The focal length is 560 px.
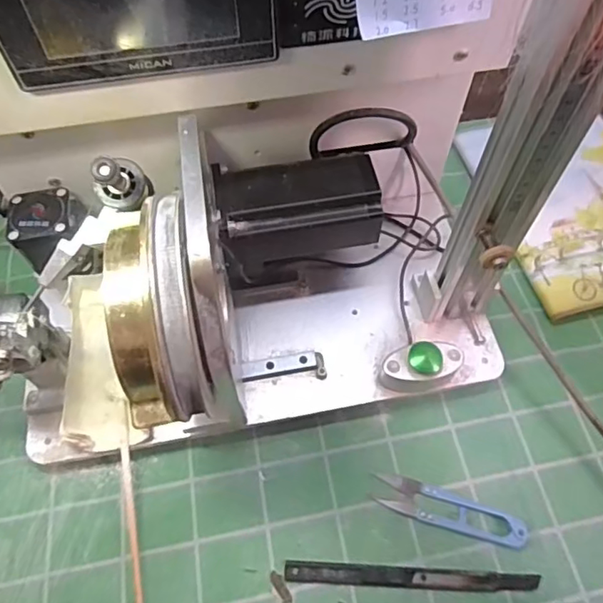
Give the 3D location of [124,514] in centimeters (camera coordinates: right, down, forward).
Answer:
(-11.8, 13.6, 40.0)

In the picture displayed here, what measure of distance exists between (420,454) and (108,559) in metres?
0.22

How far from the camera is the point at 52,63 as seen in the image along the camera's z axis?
271 mm

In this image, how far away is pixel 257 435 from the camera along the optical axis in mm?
435

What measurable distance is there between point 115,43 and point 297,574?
34.2 centimetres

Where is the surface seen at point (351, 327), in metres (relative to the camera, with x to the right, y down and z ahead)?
(0.039, 0.016, 0.449)

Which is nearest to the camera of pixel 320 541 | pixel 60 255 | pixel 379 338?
pixel 60 255

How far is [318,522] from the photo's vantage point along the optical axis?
41.0cm

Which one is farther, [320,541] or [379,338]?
[379,338]

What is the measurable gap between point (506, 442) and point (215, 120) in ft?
1.03

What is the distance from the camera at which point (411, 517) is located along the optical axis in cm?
40.9

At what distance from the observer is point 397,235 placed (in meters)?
0.48

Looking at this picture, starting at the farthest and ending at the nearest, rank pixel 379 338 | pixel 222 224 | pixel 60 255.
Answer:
1. pixel 379 338
2. pixel 222 224
3. pixel 60 255

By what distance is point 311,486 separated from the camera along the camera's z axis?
41.9 centimetres

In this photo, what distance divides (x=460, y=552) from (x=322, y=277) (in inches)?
8.51

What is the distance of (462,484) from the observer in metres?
0.42

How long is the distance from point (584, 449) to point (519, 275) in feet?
0.47

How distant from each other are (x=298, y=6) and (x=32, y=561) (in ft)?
1.27

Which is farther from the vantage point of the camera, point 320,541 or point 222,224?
point 320,541

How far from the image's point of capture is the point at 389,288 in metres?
0.46

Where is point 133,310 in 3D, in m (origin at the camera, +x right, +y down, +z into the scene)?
(-0.079, 0.001, 0.268)

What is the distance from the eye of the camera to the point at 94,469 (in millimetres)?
427

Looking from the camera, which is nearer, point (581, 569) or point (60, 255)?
point (60, 255)
